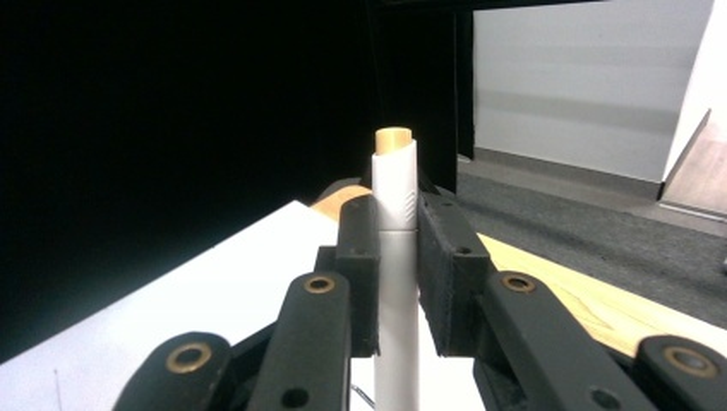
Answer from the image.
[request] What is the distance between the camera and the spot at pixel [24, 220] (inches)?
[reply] 24.4 inches
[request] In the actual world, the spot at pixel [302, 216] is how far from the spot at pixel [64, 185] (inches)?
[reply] 18.9 inches
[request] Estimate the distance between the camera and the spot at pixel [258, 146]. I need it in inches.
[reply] 36.2 inches
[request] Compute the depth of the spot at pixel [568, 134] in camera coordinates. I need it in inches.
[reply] 56.7 inches
